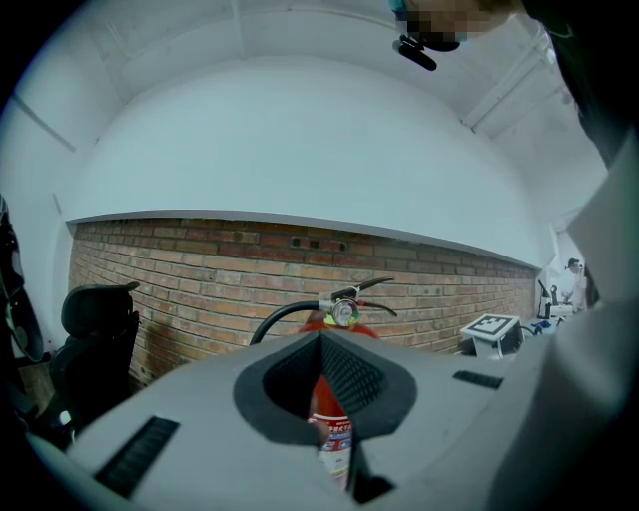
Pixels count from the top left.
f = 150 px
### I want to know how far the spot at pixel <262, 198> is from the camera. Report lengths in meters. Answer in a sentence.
Seen from the camera, the spot at pixel <262, 198> lies at a depth of 0.47 meters.

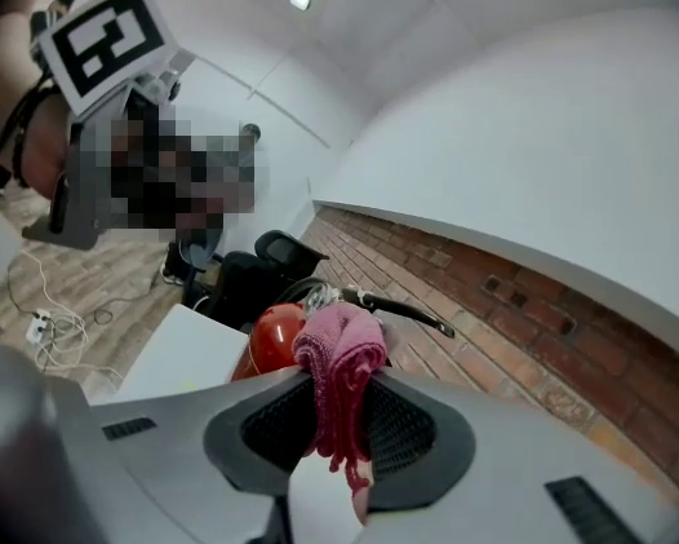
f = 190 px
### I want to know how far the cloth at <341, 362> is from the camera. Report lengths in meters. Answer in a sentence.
Seen from the camera, the cloth at <341, 362> lies at a depth of 0.09 meters.

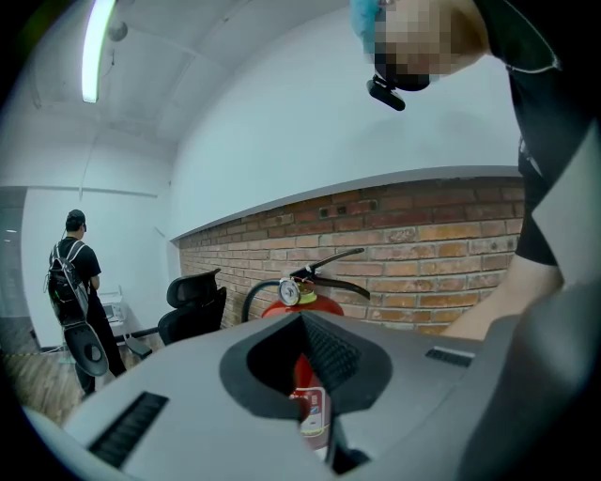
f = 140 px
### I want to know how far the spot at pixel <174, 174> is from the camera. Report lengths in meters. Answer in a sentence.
Seen from the camera, the spot at pixel <174, 174> lies at a depth of 1.62 meters.

